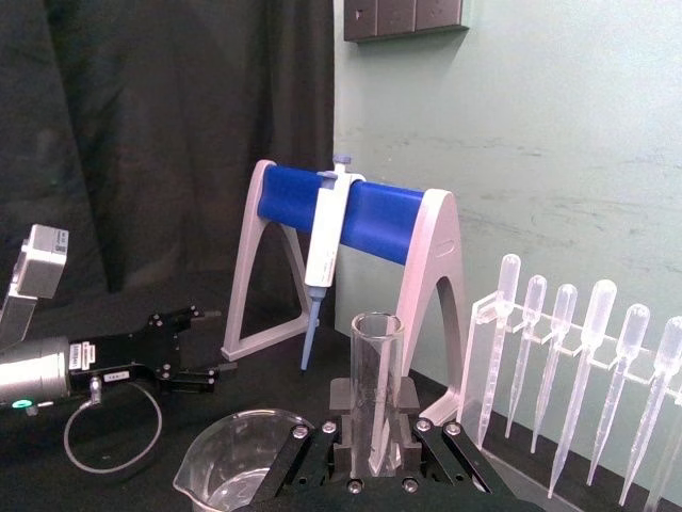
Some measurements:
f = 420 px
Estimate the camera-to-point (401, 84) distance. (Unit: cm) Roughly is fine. 85
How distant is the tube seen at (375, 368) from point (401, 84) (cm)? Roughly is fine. 82
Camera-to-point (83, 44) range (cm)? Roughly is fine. 66
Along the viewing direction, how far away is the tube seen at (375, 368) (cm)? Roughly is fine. 14
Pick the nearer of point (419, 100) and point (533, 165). point (533, 165)
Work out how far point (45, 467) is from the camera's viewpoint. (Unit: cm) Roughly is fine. 42
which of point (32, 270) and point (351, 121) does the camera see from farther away point (351, 121)
